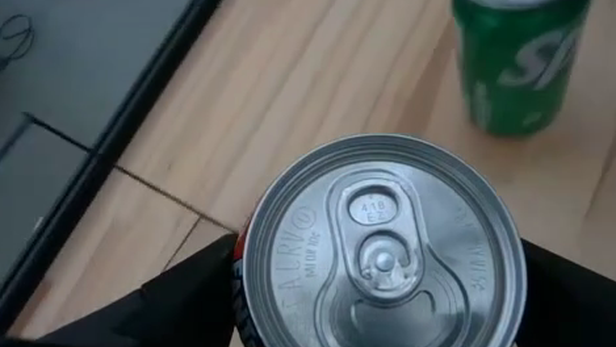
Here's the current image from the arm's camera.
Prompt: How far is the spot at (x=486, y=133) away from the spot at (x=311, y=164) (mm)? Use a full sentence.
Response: Measured point to point, the spot at (x=486, y=133) and the spot at (x=311, y=164) are 244 mm apart.

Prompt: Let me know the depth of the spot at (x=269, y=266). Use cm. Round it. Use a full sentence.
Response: The distance between the lens and the spot at (x=269, y=266) is 8 cm.

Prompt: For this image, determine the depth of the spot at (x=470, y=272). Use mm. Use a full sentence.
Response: Seen from the camera, the spot at (x=470, y=272) lies at a depth of 78 mm.

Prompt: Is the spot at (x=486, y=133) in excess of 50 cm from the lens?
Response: No

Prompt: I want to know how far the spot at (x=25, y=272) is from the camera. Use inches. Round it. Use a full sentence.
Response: The spot at (x=25, y=272) has a depth from the camera of 15 in.

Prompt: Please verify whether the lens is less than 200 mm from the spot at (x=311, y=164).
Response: Yes

